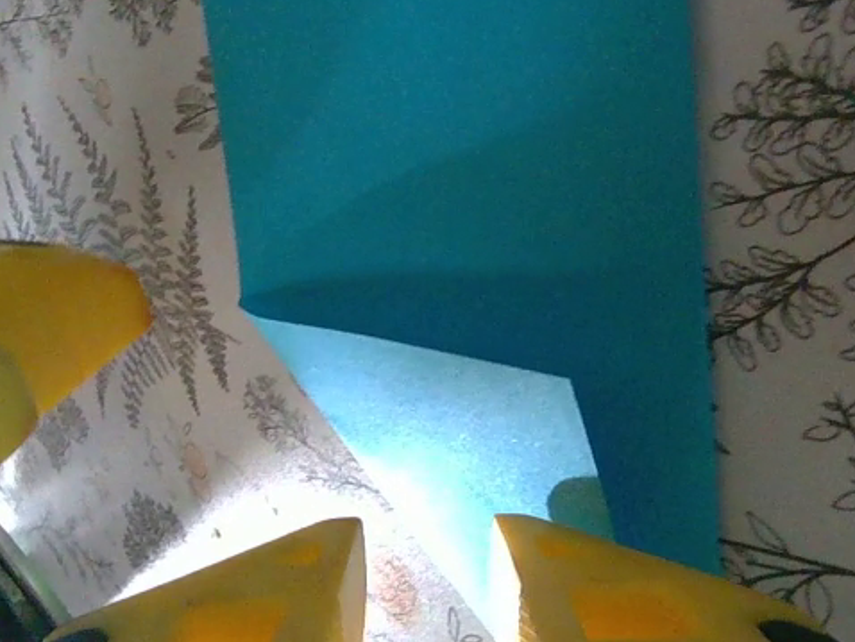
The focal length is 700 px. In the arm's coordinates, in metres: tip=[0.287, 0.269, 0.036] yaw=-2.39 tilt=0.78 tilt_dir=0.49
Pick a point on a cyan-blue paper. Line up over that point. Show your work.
Cyan-blue paper: pixel (448, 34)
Spot straight below the gripper: (529, 481)
Error right in the image ≈ -0.014 m
Error up in the image ≈ 0.067 m
Image right, in the arm's axes = (cos(yaw), sin(yaw)) = (cos(-2.39), sin(-2.39)) = (-0.731, -0.683)
Image up, in the arm's axes = (-sin(yaw), cos(yaw)) = (0.683, -0.731)
Move = error right * image right + error up * image up = -0.014 * (-0.731, -0.683) + 0.067 * (0.683, -0.731) = (0.056, -0.039) m
Goal = tip + move = (0.287, 0.269) + (0.056, -0.039) = (0.343, 0.230) m
Distance to move = sqrt(0.056^2 + (-0.039)^2) = 0.068 m
Lined up before moving (within 0.02 m)? 0.068 >= 0.02, so no
